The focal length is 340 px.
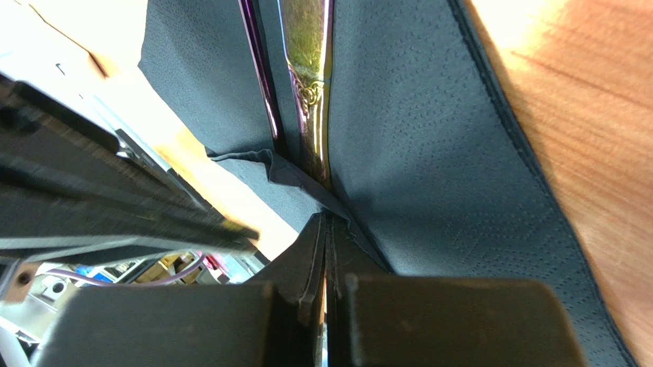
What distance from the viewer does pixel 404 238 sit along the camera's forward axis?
0.396ft

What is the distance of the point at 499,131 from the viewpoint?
0.220 ft

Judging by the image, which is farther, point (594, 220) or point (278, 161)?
point (278, 161)

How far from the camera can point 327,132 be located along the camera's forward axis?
11.3cm

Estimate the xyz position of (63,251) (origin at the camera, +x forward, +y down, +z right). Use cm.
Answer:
(12.2, 2.5, -9.5)

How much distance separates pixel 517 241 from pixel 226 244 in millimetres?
93

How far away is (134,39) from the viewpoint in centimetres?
20.0

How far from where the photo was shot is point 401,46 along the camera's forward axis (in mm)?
70

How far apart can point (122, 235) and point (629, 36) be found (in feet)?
0.41

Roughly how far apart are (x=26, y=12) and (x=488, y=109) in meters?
0.54

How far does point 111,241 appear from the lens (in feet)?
0.35

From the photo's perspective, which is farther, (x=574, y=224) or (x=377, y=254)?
(x=377, y=254)

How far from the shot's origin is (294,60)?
0.10m

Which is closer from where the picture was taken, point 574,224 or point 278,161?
point 574,224

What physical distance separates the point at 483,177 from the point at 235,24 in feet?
0.28

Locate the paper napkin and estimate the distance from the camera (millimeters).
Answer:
(437, 150), 83 millimeters

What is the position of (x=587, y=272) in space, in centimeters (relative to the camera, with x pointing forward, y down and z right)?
(7.5, 2.0, 5.7)

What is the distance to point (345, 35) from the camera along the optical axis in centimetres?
8.0

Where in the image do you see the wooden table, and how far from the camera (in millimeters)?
(605, 94), 52 millimeters
